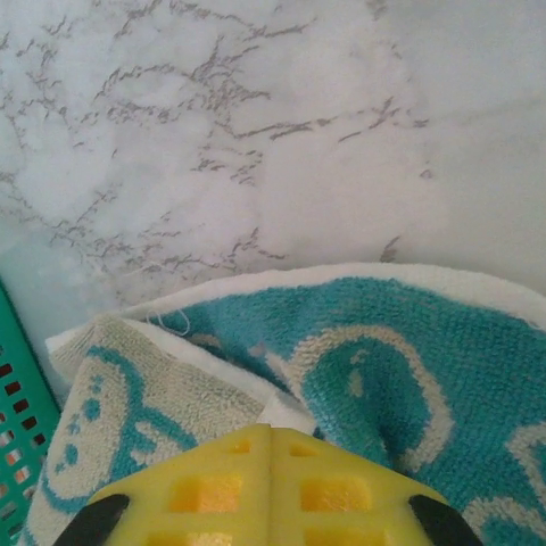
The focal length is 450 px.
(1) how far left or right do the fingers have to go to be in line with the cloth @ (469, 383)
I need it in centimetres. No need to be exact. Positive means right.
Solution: +4
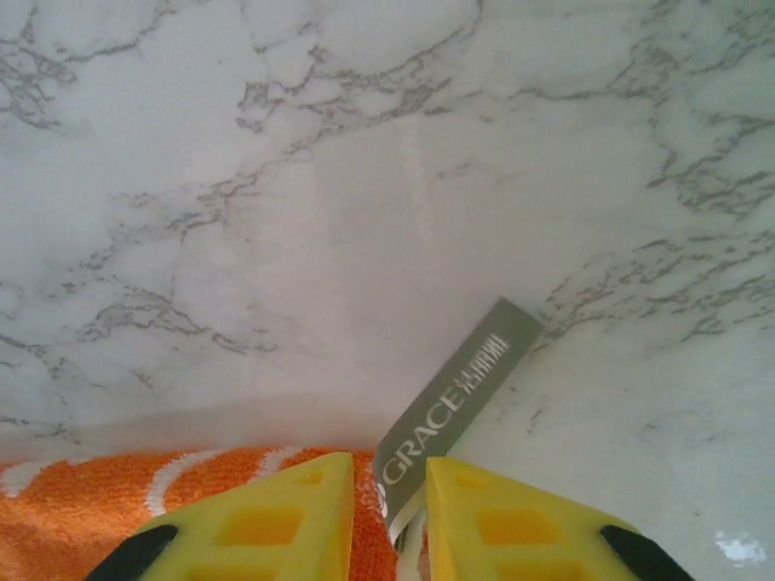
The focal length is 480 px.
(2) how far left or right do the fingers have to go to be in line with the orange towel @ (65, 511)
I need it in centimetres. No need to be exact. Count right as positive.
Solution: -10
